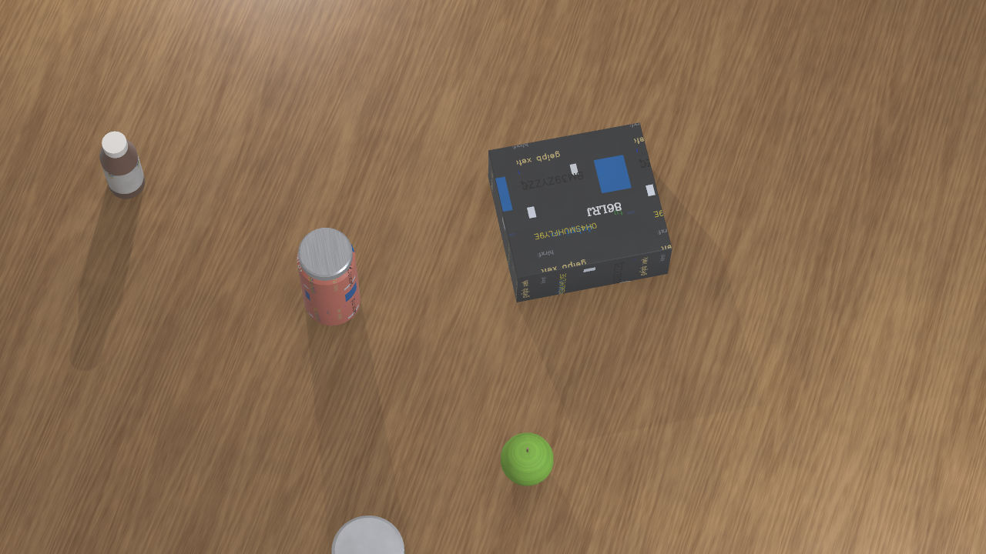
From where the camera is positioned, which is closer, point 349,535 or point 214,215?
point 349,535

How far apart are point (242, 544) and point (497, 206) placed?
523 mm

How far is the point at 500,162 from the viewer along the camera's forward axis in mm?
2988

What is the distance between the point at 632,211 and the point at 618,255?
61mm

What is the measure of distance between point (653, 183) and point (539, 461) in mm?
379

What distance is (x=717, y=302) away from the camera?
300.2 centimetres

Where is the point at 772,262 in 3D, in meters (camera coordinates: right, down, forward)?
(0.347, -0.018, 3.023)

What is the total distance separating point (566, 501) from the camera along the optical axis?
290.0 centimetres

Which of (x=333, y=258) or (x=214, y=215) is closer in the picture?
(x=333, y=258)

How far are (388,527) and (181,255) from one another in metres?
0.45

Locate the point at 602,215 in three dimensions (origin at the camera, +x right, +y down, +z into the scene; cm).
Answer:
(13.4, -7.5, 296.0)

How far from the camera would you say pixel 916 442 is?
293.1cm

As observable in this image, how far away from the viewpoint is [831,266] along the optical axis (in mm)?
3021

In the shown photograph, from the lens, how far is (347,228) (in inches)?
119.66

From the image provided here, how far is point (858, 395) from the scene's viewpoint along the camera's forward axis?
2.95 meters

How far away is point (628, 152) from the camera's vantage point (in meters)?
2.99
